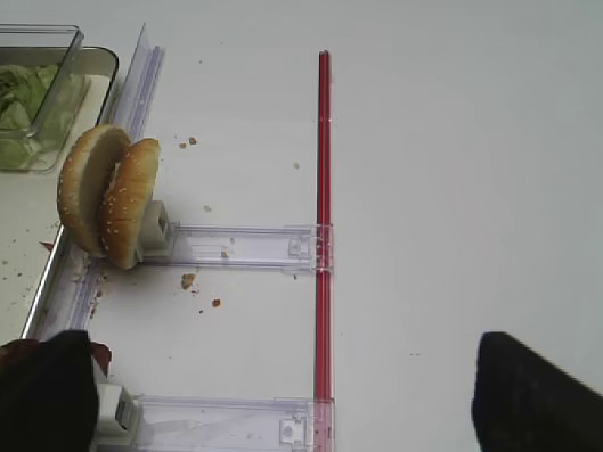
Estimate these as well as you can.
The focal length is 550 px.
Input: How far does the camera sit from the point at (54,402) (cm)? Leave out the unit.
Output: 9.8
Input: How far does the camera sit from the point at (171,47) (cm)? Leave out the unit.
Output: 52.7
Input: What's the depth of the point at (310,7) in this frame (cm)? Leave out the unit.
Output: 55.7
Input: Depth estimate for the point at (368,430), please. I need it in cm. Leave out the unit.
Output: 32.4
Input: In this picture, how far from the camera is the point at (310,186) (cm)? Leave out the unit.
Output: 42.5
